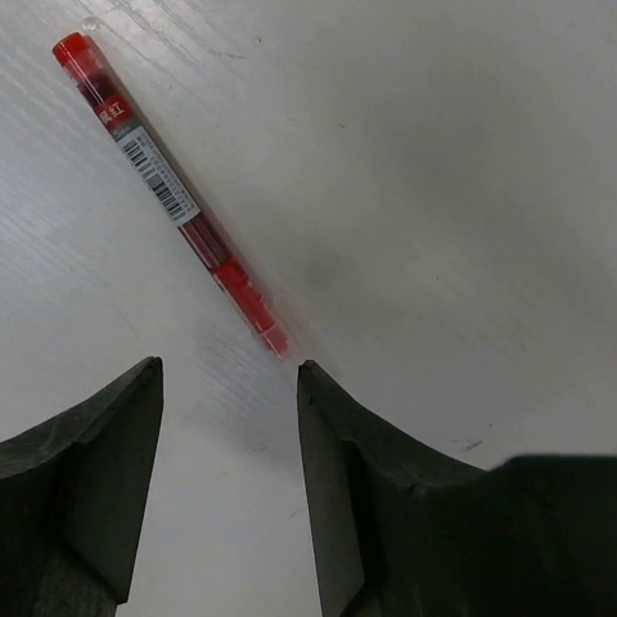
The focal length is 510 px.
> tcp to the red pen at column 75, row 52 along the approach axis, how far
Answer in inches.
Still 2.1 inches.
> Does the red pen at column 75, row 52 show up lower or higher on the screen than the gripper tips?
The red pen at column 75, row 52 is higher in the photo.
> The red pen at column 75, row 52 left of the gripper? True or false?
True
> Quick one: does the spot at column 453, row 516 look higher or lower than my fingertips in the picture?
In the picture, the spot at column 453, row 516 appears lower than the fingertips.
